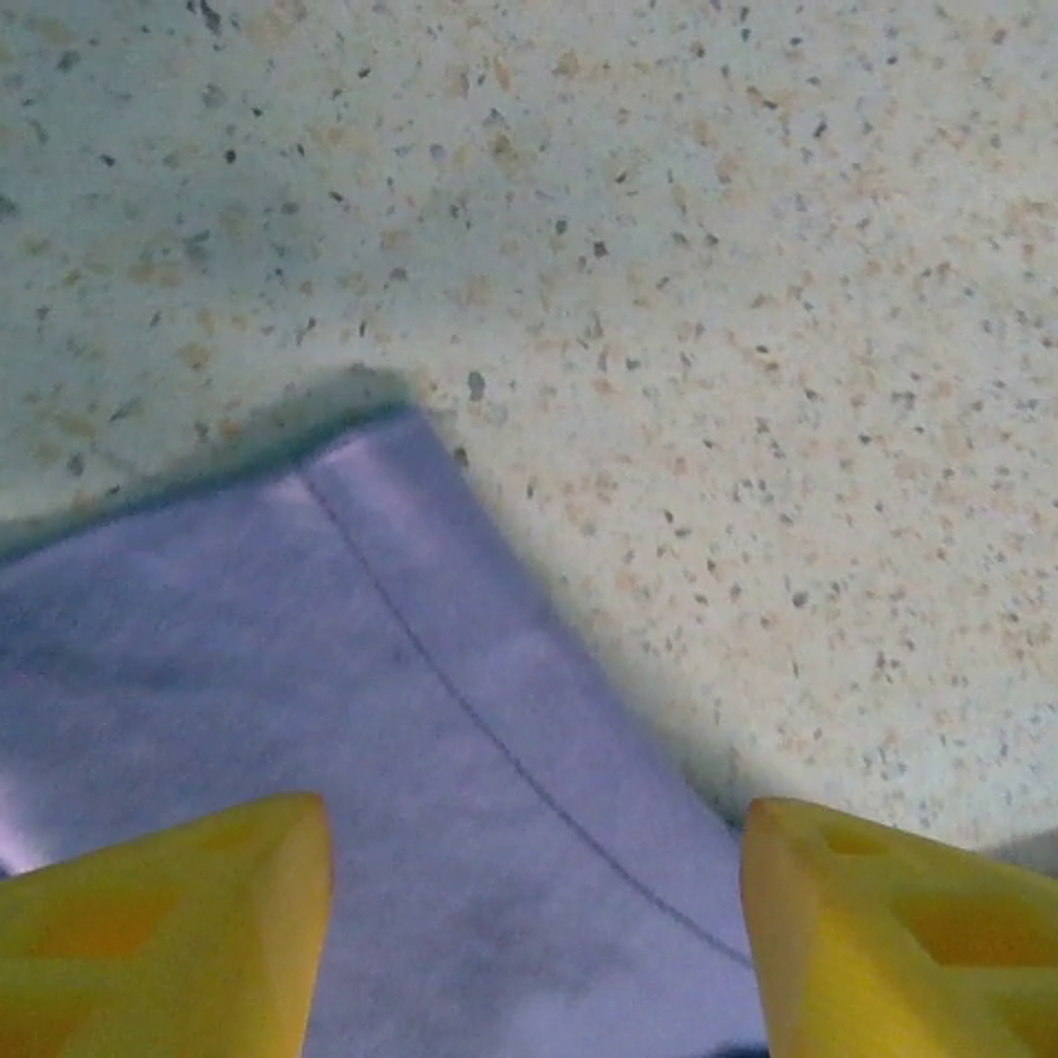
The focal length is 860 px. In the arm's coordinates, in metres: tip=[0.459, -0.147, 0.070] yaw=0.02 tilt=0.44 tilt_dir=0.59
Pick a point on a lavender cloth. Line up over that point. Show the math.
Lavender cloth: at (325, 627)
Spot straight below the gripper: (412, 657)
Error right in the image ≈ -0.015 m
Error up in the image ≈ 0.007 m
Image right, in the arm's axes = (cos(yaw), sin(yaw)) = (cos(0.02), sin(0.02)) = (1.000, 0.020)
Image up, in the arm's axes = (-sin(yaw), cos(yaw)) = (-0.020, 1.000)
Move = error right × image right + error up × image up = -0.015 × (1.000, 0.020) + 0.007 × (-0.020, 1.000) = (-0.015, 0.007) m
New position = tip + move = (0.459, -0.147) + (-0.015, 0.007) = (0.444, -0.140) m
Distance to move = √((-0.015)² + 0.007²) = 0.017 m
Lined up to begin with (within 0.02 m)? 0.017 < 0.02, so yes
